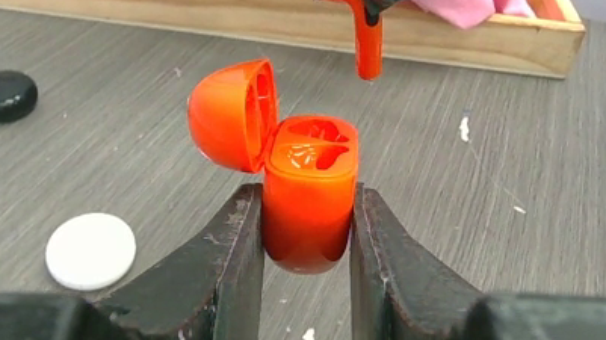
**Give me the range from the camera to the lid @ <234, 109>. Measure in millimetres. Digits only.**
123

**is the lid @ <234, 109> thinner than 31 millimetres across**
yes

